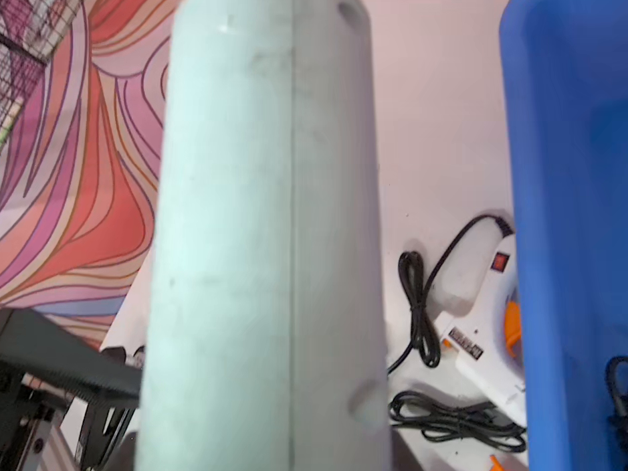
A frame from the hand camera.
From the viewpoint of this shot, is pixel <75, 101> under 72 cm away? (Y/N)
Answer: Y
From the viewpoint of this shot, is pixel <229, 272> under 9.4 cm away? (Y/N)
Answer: Y
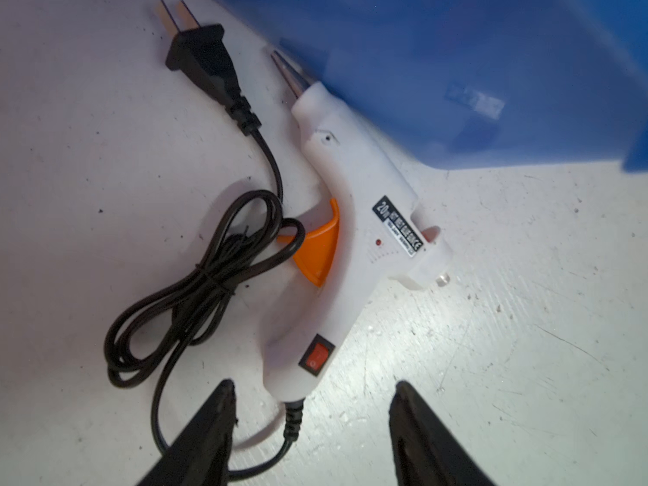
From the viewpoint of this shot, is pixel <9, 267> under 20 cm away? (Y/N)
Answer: Y
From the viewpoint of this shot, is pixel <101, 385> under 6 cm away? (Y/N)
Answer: N
